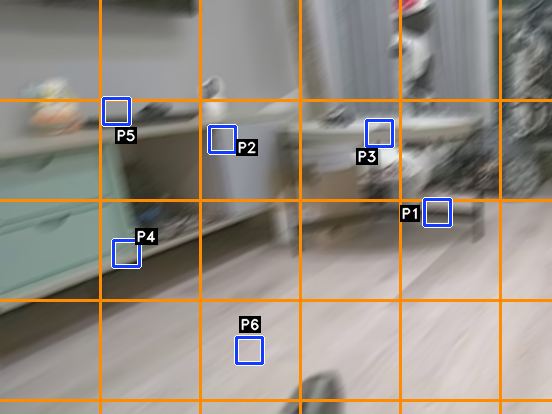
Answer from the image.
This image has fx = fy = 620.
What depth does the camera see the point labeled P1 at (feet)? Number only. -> 8.4
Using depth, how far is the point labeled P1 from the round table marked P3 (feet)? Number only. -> 1.5
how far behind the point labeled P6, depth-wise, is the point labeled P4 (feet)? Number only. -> 1.3
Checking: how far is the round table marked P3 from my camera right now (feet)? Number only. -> 7.7
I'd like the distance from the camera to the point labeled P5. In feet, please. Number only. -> 8.2
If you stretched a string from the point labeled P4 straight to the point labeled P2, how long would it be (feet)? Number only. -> 1.9
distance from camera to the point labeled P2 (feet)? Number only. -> 7.8
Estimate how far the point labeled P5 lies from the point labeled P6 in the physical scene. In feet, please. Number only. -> 4.0
